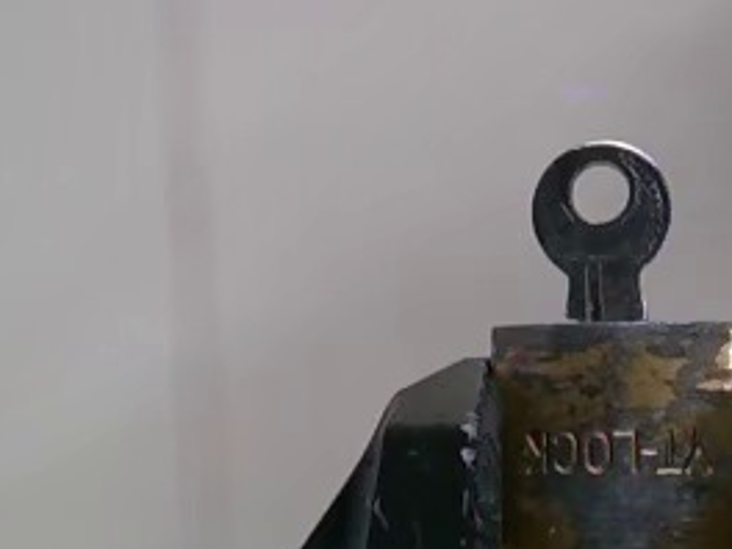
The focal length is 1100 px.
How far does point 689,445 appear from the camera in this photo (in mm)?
89

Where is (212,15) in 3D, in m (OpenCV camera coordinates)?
(-0.035, -0.061, 0.265)

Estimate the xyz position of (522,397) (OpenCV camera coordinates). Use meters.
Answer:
(0.014, 0.011, 0.094)

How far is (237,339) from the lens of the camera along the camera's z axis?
21.4 cm

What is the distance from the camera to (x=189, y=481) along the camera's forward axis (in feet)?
0.676

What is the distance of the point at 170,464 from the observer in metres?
0.211

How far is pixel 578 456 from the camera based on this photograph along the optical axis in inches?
3.62

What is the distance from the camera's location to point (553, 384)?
9.4cm

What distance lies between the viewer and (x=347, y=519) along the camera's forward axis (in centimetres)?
7.4

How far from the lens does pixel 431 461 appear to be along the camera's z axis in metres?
0.075

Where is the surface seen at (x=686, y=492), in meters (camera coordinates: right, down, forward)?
(0.027, 0.018, 0.089)

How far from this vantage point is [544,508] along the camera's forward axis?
0.092 meters
